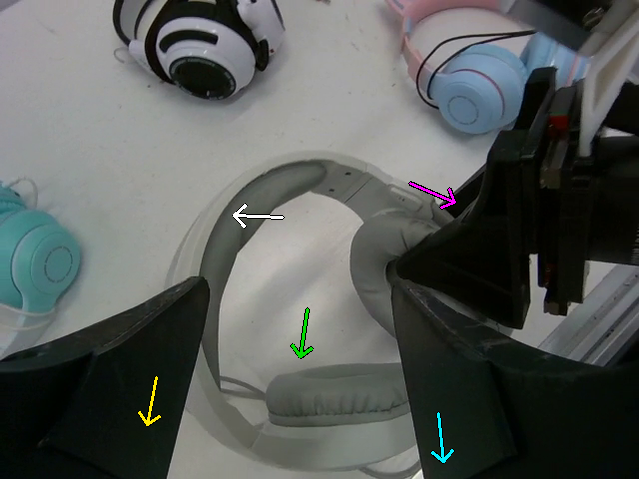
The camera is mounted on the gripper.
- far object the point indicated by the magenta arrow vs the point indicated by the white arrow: point indicated by the magenta arrow
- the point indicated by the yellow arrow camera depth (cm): 9.9
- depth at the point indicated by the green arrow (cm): 37.0
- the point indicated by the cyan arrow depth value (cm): 9.3
